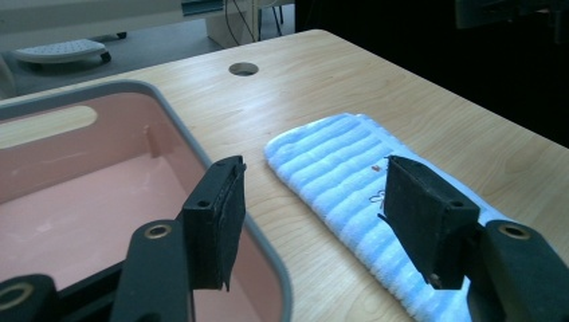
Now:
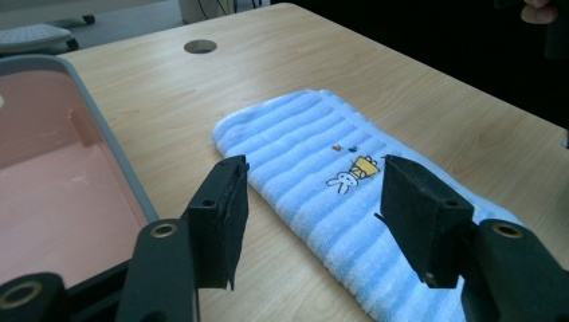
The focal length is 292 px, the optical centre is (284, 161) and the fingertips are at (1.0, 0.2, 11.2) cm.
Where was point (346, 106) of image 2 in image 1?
[382, 130]
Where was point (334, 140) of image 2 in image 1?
[373, 160]
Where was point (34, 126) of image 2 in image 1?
[114, 139]
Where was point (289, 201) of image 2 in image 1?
[338, 214]
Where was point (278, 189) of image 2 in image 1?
[328, 203]
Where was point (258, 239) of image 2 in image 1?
[309, 247]
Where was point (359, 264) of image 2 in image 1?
[404, 272]
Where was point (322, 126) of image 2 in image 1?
[361, 148]
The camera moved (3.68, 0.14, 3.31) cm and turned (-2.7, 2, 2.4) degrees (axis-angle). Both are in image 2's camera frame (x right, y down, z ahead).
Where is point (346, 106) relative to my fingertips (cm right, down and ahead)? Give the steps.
Same point in image 1: (382, 130)
Lens distortion: small
Without the rotation = (382, 130) rotated by (2.7, -2, -2.4) degrees = (370, 113)
Parallax in x = 370 − 346 = 24 px
Pixels from centre = 370 − 284 = 86 px
Depth = (focal length × move right − pixels from centre × move ahead) / parallax = (292 × 3.68 − 86 × 3.31) / 24 = (1074.56 − 284.66) / 24 = 789.9 / 24 = 32.9 cm
Right of the camera = (x − centre x) × depth / focal length = (346 − 284) × 32.9 / 292 = 7.0 cm
Down from the camera = (y − centre y) × depth / focal length = (106 − 161) × 32.9 / 292 = -6.2 cm
Offset = (right, down, depth) − fingertips = (7.0, -6.2, 32.9) − (1.0, 0.2, 11.2) = (6.0, -6.4, 21.7) cm
If I closed now, would that point be between the fingertips? no
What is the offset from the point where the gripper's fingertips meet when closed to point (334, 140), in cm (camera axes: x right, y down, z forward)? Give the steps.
Same point in image 1: (373, 160)
Lens distortion: small
Without the rotation = (373, 160) rotated by (2.7, -2, -2.4) degrees = (362, 143)
Parallax in x = 362 − 334 = 28 px
Pixels from centre = 362 − 284 = 78 px
Depth = (focal length × move right − pixels from centre × move ahead) / parallax = (292 × 3.68 − 78 × 3.31) / 28 = (1074.56 − 258.18) / 28 = 816.38 / 28 = 29.2 cm
Right of the camera = (x − centre x) × depth / focal length = (334 − 284) × 29.2 / 292 = 5.0 cm
Down from the camera = (y − centre y) × depth / focal length = (140 − 161) × 29.2 / 292 = -2.1 cm
Offset = (right, down, depth) − fingertips = (5.0, -2.1, 29.2) − (1.0, 0.2, 11.2) = (4.0, -2.3, 18.0) cm
If I closed now, would that point be between the fingertips? no
